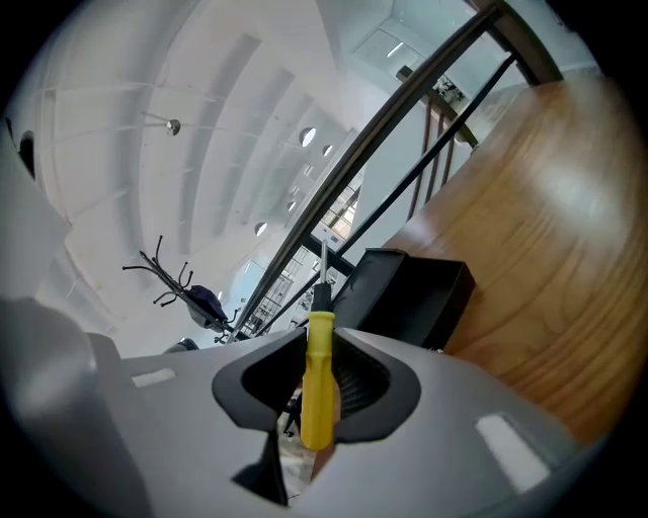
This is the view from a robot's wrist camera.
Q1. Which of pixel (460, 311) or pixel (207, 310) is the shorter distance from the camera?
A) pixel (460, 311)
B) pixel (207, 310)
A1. A)

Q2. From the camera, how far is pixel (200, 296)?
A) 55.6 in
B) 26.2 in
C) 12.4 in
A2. B)

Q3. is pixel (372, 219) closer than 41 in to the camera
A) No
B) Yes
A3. B)

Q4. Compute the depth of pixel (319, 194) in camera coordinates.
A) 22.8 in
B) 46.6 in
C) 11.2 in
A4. A)

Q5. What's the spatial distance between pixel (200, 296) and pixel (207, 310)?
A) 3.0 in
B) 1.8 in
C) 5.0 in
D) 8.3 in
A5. A)

